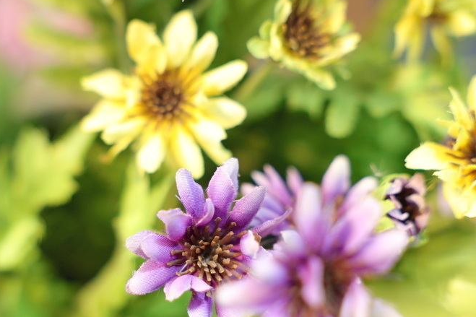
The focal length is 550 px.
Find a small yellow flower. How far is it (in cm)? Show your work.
Position in the image: (167, 98)
Edges: (113, 155), (214, 34)
Apparent span = √((214 − 113)² + (155 − 34)²) = 158 px
True span ≈ 4.4 cm
Depth = focal length × true span / apparent span = 550 × 4.4 / 158 = 15.3 cm
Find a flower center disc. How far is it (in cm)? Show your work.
Position in the image: (209, 253)
Edges: (167, 265), (245, 232)
Apparent span = √((245 − 167)² + (265 − 232)²) = 85 px
True span ≈ 1.9 cm
Depth = focal length × true span / apparent span = 550 × 1.9 / 85 = 12.3 cm
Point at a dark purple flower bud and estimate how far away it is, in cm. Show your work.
Position in the image: (408, 203)
Edges: (404, 177), (414, 236)
Apparent span = √((414 − 404)² + (236 − 177)²) = 60 px
True span ≈ 1.5 cm
Depth = focal length × true span / apparent span = 550 × 1.5 / 60 = 13.8 cm
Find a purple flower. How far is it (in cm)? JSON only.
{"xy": [325, 281], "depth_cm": 11.2}
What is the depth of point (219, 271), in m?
0.124
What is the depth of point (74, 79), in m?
0.221
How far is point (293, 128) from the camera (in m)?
0.219
